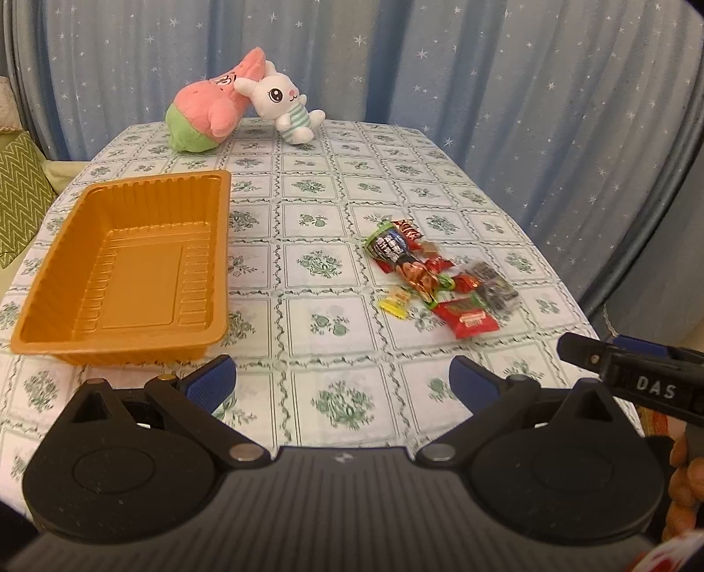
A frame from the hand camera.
Find the distance between the orange tray @ <121, 271> and the camera. Use a full sentence. Answer: The estimated depth of the orange tray @ <121, 271> from the camera is 0.330 metres.
Estimate the camera's range to the spot at pixel <149, 91>. Use a full sentence. Answer: Measured from the camera, the spot at pixel <149, 91> is 0.778 metres away.
I want the one farther from the camera, the spot at pixel <181, 30> or the spot at pixel <194, 232>. Use a full sentence. Answer: Measured from the camera, the farther of the spot at pixel <181, 30> and the spot at pixel <194, 232> is the spot at pixel <181, 30>.
between the spot at pixel <186, 301> and the spot at pixel <544, 271> which is further from camera
Use a full sentence. Answer: In this photo, of the spot at pixel <186, 301> and the spot at pixel <544, 271>, the more distant one is the spot at pixel <544, 271>.
Of the tablecloth @ <308, 220> and the spot at pixel <174, 19>, is the latter farther from the camera? (yes/no) Answer: Yes.
The spot at pixel <427, 40>: less than 0.4 metres from camera? (yes/no) Answer: No.
